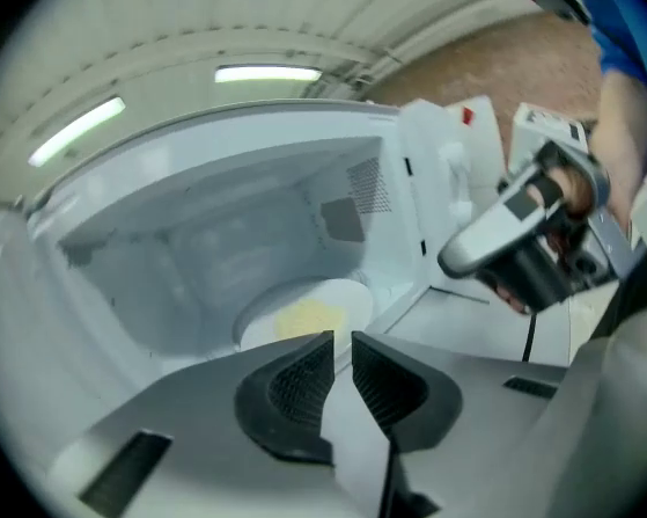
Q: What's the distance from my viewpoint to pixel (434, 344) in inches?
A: about 6.5 inches
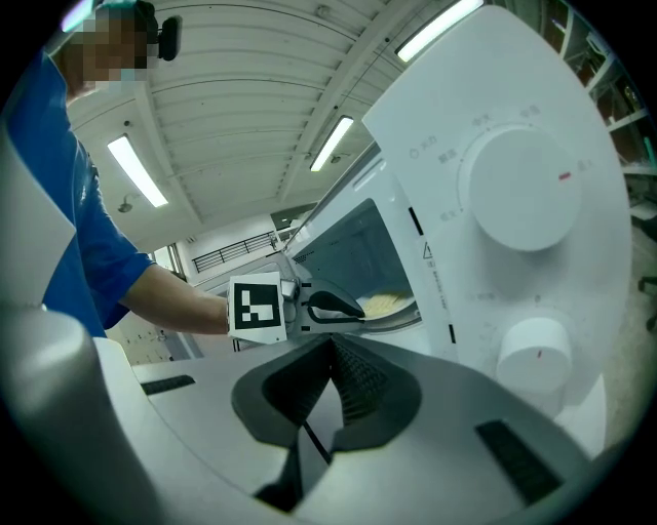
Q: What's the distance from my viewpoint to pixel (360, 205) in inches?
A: about 5.7 inches
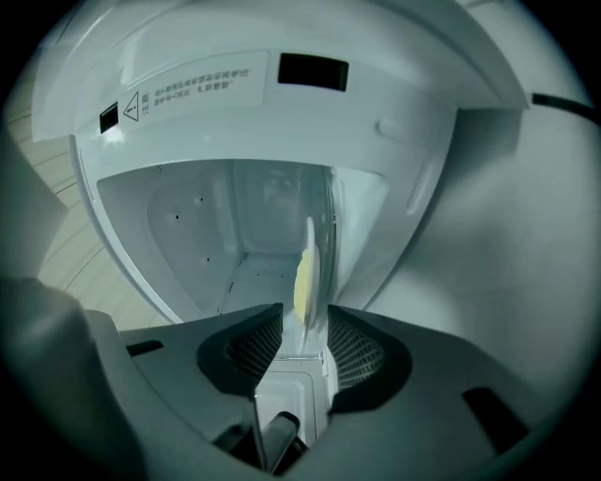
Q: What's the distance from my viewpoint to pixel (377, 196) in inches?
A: about 2.4 inches
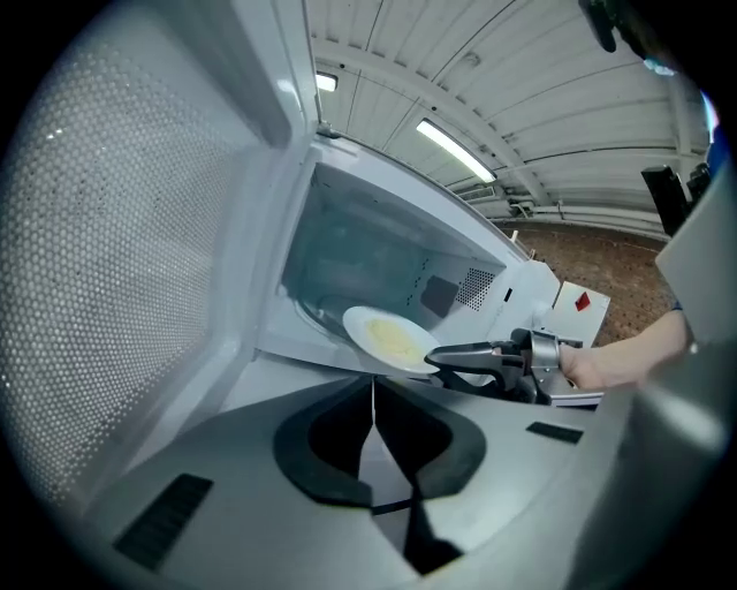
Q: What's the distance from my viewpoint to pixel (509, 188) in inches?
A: about 82.3 inches
